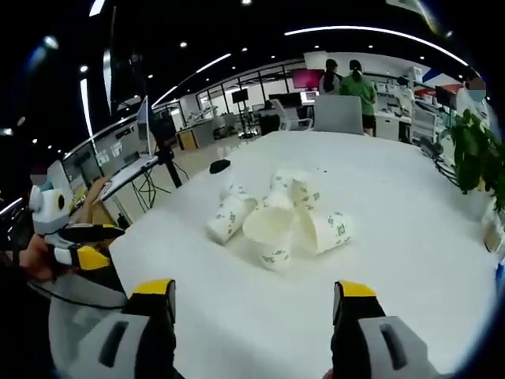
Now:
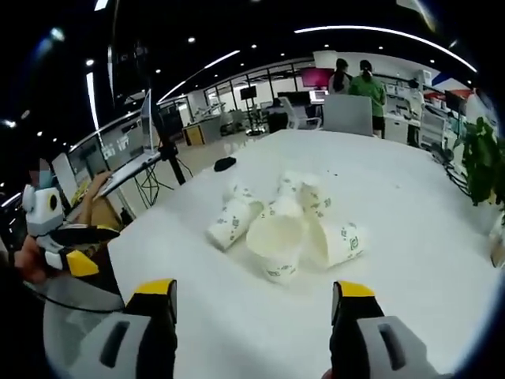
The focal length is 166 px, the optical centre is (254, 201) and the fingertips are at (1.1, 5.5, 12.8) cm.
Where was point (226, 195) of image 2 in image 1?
[222, 193]
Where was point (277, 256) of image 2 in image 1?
[271, 243]
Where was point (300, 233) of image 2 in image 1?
[291, 223]
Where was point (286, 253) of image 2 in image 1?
[280, 240]
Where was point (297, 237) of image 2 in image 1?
[288, 226]
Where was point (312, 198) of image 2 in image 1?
[302, 192]
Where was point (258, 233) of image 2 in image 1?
[253, 223]
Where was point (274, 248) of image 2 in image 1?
[268, 236]
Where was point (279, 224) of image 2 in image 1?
[272, 215]
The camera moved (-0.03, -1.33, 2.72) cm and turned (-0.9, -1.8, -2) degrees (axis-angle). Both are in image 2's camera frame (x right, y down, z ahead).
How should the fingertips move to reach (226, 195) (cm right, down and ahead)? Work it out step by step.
In image 1: (222, 193)
Lens distortion: small
Without the rotation = (222, 193) rotated by (0.9, 1.8, 2) degrees = (228, 189)
Shift in y = 189 − 195 = -6 px, too small to triangulate
Estimated depth ≈ 37.6 cm
Right of the camera = (x − centre x) × depth / focal length = (226 − 254) × 37.6 / 166 = -6.3 cm
Down from the camera = (y − centre y) × depth / focal length = (195 − 201) × 37.6 / 166 = -1.4 cm
From the fingertips = (right, down, depth) − fingertips = (-6.3, -1.4, 37.6) − (1.1, 5.5, 12.8) = (-7.4, -6.9, 24.8) cm
Would the fingertips close on that exact spot? no
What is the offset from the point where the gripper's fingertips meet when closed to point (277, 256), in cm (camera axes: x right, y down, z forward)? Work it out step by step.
In image 1: (271, 243)
Lens distortion: too large to triangulate
Estimated depth ≈ 18.5 cm
Right of the camera ≈ 2.7 cm
Down from the camera ≈ 6.4 cm
From the fingertips = (right, down, depth) − fingertips = (2.7, 6.4, 18.5) − (1.1, 5.5, 12.8) = (1.6, 0.9, 5.7) cm
Would the fingertips close on that exact spot? no
